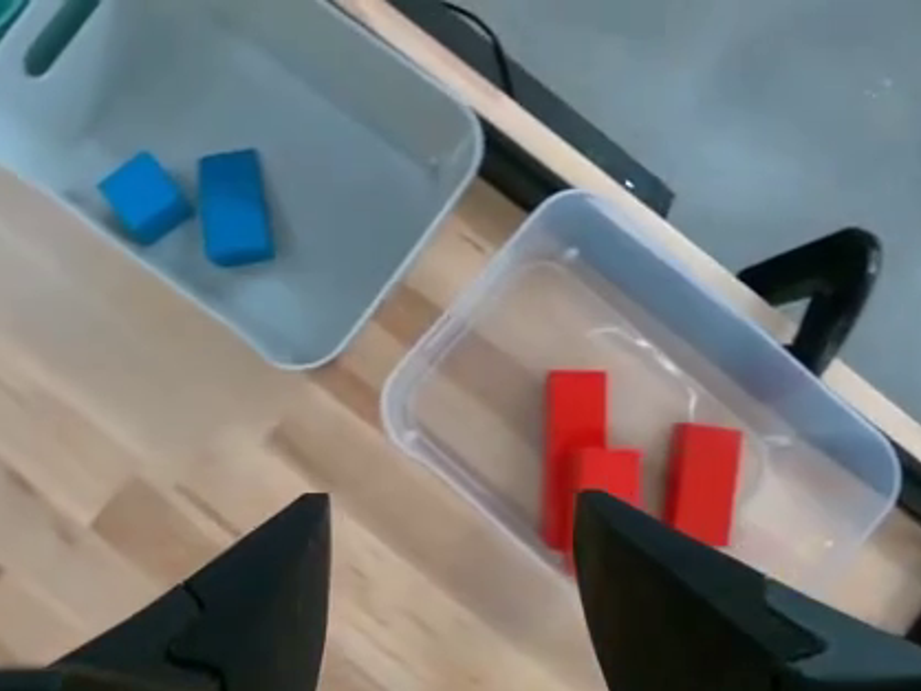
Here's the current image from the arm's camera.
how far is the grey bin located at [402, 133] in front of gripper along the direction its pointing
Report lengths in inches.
approx. 11.5 in
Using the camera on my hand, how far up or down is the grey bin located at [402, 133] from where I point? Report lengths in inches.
up by 2.1 in
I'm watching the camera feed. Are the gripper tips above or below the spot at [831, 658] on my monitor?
above
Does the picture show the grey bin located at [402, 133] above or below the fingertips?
above
